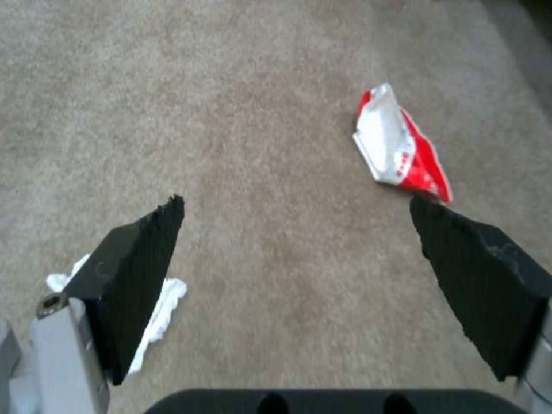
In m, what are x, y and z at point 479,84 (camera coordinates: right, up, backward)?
(0.392, 0.177, -0.543)

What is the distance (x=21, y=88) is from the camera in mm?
372

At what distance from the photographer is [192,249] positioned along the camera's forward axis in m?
0.312

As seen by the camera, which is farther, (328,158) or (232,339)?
(328,158)

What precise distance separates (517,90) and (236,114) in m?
0.558

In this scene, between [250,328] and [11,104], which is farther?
[11,104]

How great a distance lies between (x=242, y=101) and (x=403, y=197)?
0.848 feet

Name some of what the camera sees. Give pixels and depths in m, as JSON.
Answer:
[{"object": "red-white snack packet", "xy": [399, 146], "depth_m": 0.361}]

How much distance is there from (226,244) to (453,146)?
1.266 feet

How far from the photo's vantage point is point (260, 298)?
30.0cm

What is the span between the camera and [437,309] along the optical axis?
326mm

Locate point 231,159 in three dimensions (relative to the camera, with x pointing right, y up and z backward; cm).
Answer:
(-6.3, 4.7, -37.6)

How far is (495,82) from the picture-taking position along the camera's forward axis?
1.822 feet

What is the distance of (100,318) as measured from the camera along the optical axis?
0.235 ft

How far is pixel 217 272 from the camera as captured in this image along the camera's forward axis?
0.999ft

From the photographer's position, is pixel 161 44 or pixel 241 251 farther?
pixel 161 44

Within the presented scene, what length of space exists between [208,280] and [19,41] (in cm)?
40.5

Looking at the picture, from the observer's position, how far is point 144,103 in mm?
396
